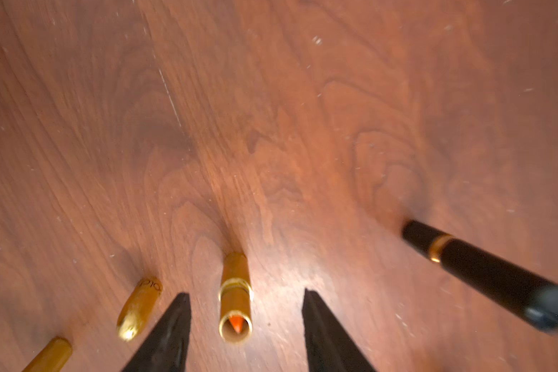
Q1. How far is it, along the gripper's heading, from the fingertips to the uncapped gold lipstick? Report lengths in m. No need to be exact.
A1. 0.02m along the approach axis.

